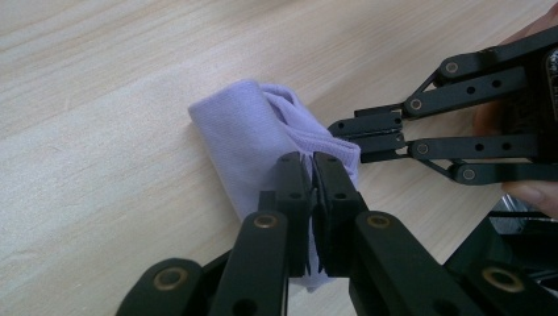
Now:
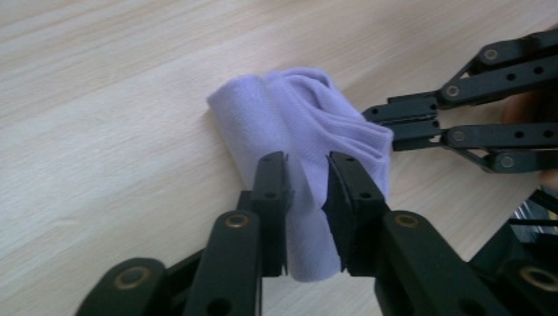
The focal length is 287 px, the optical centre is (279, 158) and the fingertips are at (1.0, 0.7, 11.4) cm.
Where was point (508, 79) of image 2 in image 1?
[468, 92]
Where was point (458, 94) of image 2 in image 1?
[421, 107]
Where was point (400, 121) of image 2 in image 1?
[367, 135]
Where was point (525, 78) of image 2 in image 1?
[484, 91]
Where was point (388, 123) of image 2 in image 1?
[357, 136]
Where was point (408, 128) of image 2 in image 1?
[375, 141]
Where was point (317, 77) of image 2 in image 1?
[281, 93]
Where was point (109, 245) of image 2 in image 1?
[71, 275]
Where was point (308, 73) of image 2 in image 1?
[272, 89]
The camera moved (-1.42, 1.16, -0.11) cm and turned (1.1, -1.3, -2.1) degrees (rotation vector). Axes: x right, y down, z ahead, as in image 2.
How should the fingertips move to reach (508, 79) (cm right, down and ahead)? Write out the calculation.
Same point in image 1: (468, 92)
Lens distortion: small
With the camera's turn undone = (468, 92) rotated by (-1.1, 1.3, 2.1) degrees = (479, 104)
Shift in x = 479 - 508 = -29 px
Pixels from centre = 479 - 279 = 200 px
Depth = (focal length * move right - pixels from centre * move ahead) / shift = (287 * (-1.42) - 200 * (-0.11)) / (-29) = (-407.54 - (-22)) / (-29) = -385.54 / (-29) = 13.3 cm
Right of the camera: about 10.8 cm
Down from the camera: about -3.7 cm
Offset = (right, down, depth) - fingertips = (10.8, -3.7, 13.3) - (1.0, 0.7, 11.4) = (9.8, -4.4, 1.9) cm
Between the fingers? no
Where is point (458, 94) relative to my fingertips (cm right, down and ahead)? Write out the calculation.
Same point in image 1: (421, 107)
Lens distortion: small
With the camera's turn undone = (421, 107) rotated by (-1.1, 1.3, 2.1) degrees = (430, 117)
Shift in x = 430 - 458 = -28 px
Pixels from centre = 430 - 279 = 151 px
Depth = (focal length * move right - pixels from centre * move ahead) / shift = (287 * (-1.42) - 151 * (-0.11)) / (-28) = (-407.54 - (-16.61)) / (-28) = -390.93 / (-28) = 14.0 cm
Right of the camera: about 8.9 cm
Down from the camera: about -3.2 cm
Offset = (right, down, depth) - fingertips = (8.9, -3.2, 14.0) - (1.0, 0.7, 11.4) = (7.9, -3.9, 2.6) cm
Between the fingers? no
